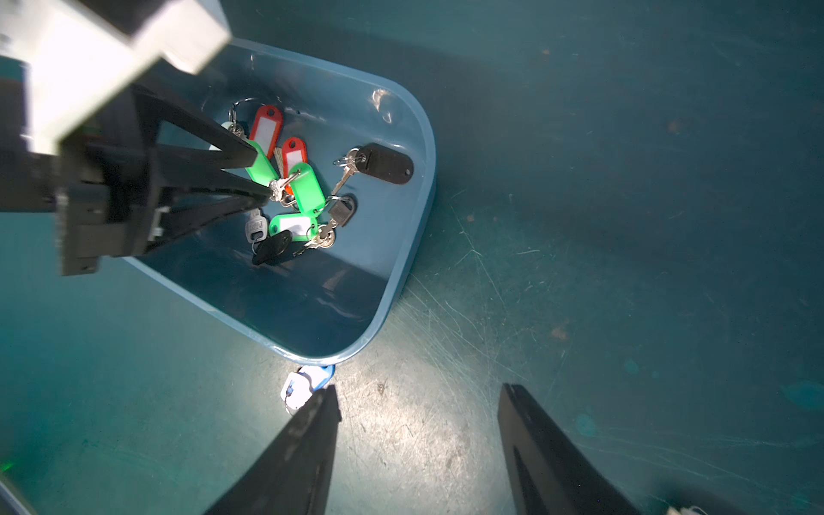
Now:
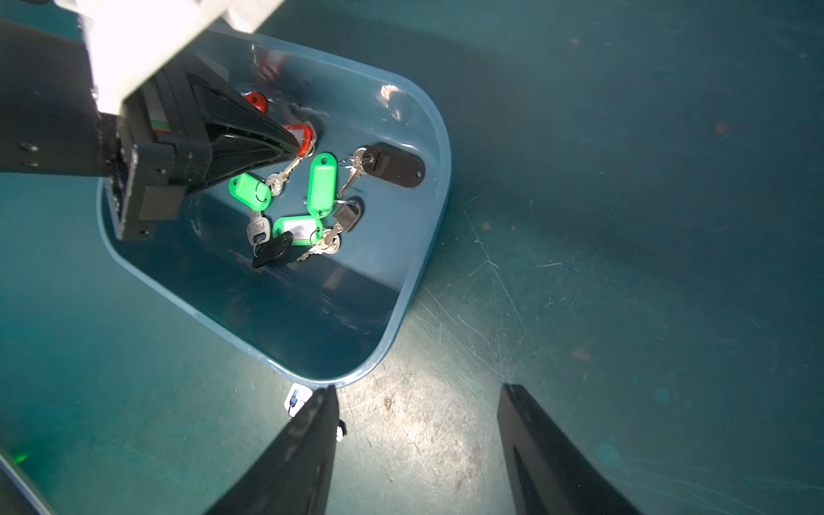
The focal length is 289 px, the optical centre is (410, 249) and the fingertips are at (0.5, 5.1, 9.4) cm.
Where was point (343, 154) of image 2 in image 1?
[337, 155]
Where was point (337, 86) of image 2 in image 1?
[332, 91]
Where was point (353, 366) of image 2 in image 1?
[345, 345]
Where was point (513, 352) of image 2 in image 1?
[497, 334]
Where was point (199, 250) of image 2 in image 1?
[199, 248]
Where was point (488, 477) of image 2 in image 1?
[476, 454]
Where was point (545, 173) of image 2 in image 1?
[522, 169]
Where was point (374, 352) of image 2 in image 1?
[365, 332]
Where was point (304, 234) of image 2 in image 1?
[300, 231]
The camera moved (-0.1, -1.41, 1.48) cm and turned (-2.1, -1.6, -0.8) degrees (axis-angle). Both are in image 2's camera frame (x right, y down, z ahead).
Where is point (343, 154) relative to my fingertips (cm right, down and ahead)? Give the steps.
Match in image 1: (337, 155)
Lens distortion: small
Without the rotation = (337, 155) rotated by (2.1, 1.6, 0.8) degrees = (346, 143)
Parallax in y = 143 - 154 = -11 px
Pixels from centre = 143 - 249 = -106 px
Depth = (focal length * move down - pixels from centre * move ahead) / parallax = (289 * (-1.41) - (-106) * 1.48) / (-11) = (-407.49 - (-156.88)) / (-11) = -250.61 / (-11) = 22.8 cm
Right of the camera ≈ -5.3 cm
Down from the camera ≈ -6.9 cm
From the fingertips = (right, down, depth) - fingertips = (-5.3, -6.9, 22.8) - (0.5, 5.1, 9.4) = (-5.8, -12.0, 13.4) cm
Between the fingers? no
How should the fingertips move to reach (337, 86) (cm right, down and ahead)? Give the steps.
Match in image 1: (332, 91)
Lens distortion: small
Without the rotation = (332, 91) rotated by (2.1, 1.6, 0.8) degrees = (341, 77)
Parallax in y = 77 - 86 = -9 px, too small to triangulate
Depth ≈ 19.3 cm
Right of the camera ≈ -4.9 cm
Down from the camera ≈ -10.2 cm
From the fingertips = (right, down, depth) - fingertips = (-4.9, -10.2, 19.3) - (0.5, 5.1, 9.4) = (-5.4, -15.3, 9.9) cm
Between the fingers? no
